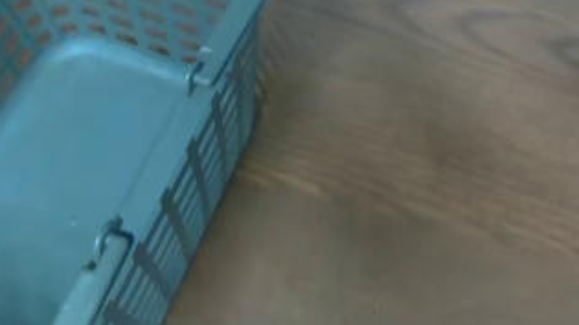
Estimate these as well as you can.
the surface at (434, 184) z distance from camera: 594mm.
nearer to lens (the surface at (342, 313) / the surface at (186, 131)): The surface at (186, 131).
the surface at (309, 138) camera depth: 618mm.
the surface at (372, 24) depth (from camera): 677mm.
the surface at (39, 281) camera range: 542mm.
estimated depth of the surface at (0, 219): 566mm.
the surface at (309, 138) / the surface at (0, 219) distance: 297mm.
